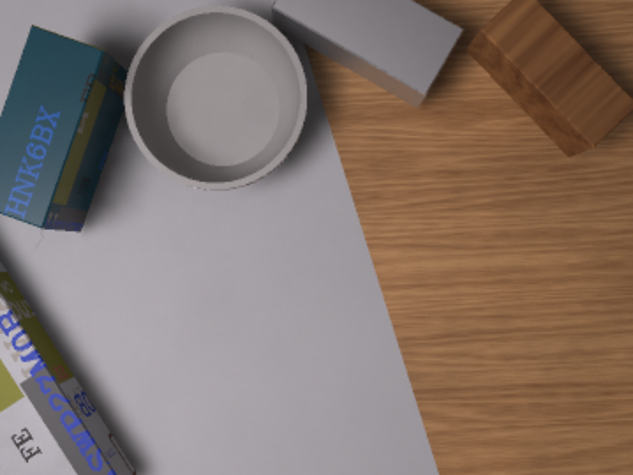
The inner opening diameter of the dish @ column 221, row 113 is 7.6 centimetres.
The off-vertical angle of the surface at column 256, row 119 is 90 deg.
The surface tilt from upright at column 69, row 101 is 90 deg.
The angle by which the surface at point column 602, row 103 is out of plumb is 90 deg.
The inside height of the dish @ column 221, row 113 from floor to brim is 3.1 centimetres.
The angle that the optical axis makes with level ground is 89 deg.
